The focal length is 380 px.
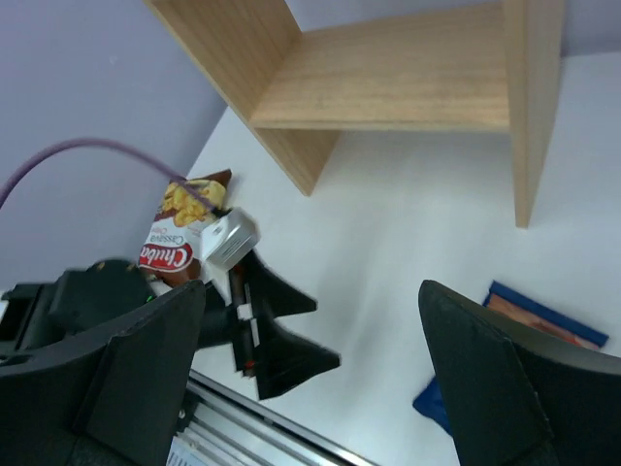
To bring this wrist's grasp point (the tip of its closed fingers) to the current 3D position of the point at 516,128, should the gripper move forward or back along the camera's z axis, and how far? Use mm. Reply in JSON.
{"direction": "forward", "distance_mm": 231}

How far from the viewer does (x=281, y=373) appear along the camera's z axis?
35.0 cm

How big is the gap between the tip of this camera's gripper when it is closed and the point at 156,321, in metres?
0.061

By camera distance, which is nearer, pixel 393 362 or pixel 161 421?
pixel 161 421

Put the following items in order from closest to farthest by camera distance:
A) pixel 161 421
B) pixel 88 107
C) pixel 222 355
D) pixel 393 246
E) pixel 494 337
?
pixel 494 337 < pixel 161 421 < pixel 393 246 < pixel 222 355 < pixel 88 107

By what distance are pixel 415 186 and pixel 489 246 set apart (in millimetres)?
165

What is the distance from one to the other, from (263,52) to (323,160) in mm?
246

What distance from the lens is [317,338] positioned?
59.8 cm

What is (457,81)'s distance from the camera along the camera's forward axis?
435 mm

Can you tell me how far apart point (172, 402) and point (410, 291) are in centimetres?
48.9

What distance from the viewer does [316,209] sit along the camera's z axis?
0.727 m

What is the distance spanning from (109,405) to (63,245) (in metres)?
0.870

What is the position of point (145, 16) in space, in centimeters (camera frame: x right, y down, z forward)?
(-39.1, -51.1, 86.7)

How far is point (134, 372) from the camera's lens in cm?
9.3

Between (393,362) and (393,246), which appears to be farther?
(393,246)

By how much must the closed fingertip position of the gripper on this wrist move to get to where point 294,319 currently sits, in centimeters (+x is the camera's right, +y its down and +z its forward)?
(-3.1, 11.8, 48.5)

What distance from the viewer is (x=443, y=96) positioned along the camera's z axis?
43.4cm

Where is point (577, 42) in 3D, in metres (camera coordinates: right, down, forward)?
(0.438, -0.324, 0.625)

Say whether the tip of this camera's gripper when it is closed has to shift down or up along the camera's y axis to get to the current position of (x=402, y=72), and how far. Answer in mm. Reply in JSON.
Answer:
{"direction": "up", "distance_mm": 231}

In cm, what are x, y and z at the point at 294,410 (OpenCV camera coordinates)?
(-2.9, 25.6, 56.0)

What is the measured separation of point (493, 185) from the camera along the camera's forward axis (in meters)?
0.589

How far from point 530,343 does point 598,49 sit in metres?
0.762

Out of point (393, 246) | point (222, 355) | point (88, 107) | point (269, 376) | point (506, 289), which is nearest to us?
point (269, 376)

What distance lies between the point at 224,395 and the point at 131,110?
0.671m

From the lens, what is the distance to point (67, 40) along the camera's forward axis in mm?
747

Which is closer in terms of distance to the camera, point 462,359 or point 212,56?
point 462,359

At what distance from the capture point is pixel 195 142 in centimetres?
103.7
